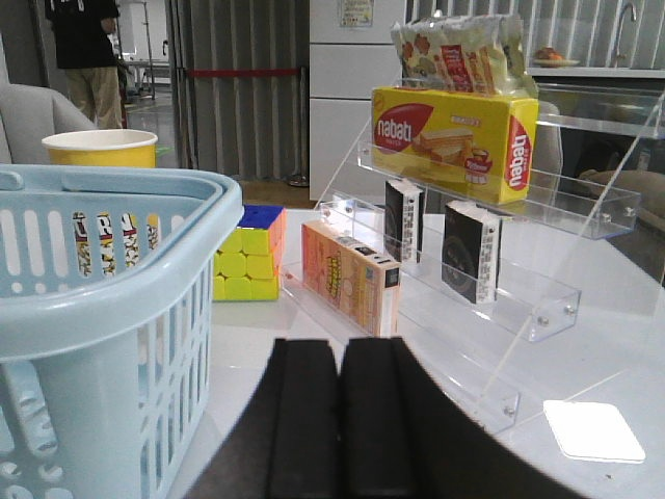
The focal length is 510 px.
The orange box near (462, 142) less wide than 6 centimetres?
nope

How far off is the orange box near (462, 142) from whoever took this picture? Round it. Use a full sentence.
The camera sees the orange box near (462, 142) at a depth of 48 centimetres.

